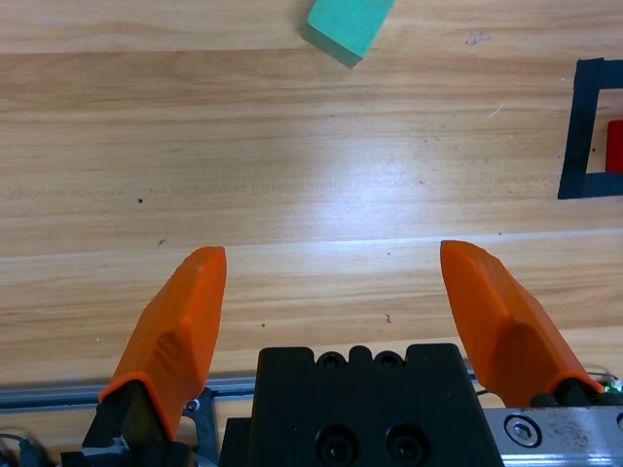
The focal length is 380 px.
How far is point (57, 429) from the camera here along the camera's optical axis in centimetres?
32.8

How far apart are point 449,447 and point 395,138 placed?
0.250 metres

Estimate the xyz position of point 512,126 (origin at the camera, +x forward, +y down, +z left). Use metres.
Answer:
(0.287, -0.083, -0.152)

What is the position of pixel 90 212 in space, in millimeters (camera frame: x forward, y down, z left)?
(282, -18, 164)

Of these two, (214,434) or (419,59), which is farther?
(214,434)

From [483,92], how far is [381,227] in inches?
4.86

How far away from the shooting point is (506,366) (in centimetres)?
9.9

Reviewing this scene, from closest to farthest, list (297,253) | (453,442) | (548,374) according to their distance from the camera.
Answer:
(453,442)
(548,374)
(297,253)

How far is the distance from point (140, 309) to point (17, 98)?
17.2cm

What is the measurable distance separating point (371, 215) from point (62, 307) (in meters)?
0.254

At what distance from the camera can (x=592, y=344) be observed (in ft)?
1.130

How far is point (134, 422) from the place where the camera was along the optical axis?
0.248ft

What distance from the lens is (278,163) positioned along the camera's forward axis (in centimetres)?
28.2

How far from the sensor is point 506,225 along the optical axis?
0.308 meters

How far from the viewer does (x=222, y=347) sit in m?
0.320

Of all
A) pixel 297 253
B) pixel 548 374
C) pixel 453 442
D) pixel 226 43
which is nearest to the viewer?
pixel 453 442

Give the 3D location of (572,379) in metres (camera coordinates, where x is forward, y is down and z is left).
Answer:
(0.080, 0.030, -0.055)

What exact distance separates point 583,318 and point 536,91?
20.3 cm

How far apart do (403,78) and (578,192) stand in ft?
0.561

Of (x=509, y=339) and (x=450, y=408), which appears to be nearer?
(x=450, y=408)

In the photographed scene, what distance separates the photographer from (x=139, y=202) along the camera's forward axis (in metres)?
0.283

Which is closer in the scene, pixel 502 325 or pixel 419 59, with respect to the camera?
pixel 502 325

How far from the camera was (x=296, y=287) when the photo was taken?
310mm
